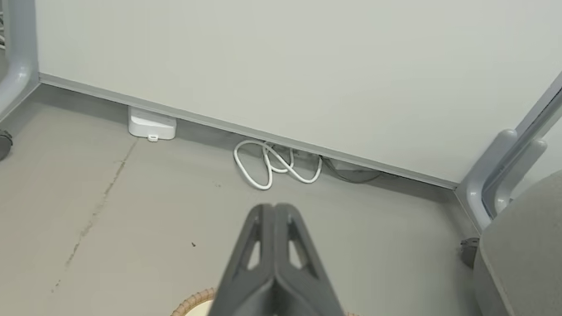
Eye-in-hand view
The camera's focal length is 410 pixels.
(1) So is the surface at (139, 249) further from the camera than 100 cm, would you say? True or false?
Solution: false
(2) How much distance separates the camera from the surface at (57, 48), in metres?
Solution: 0.741 m
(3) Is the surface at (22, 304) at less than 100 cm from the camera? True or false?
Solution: true
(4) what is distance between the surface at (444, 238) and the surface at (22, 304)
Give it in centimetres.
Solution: 79.3 cm
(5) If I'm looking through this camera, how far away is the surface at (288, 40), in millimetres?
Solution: 731 mm
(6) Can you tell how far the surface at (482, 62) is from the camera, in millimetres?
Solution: 752 mm
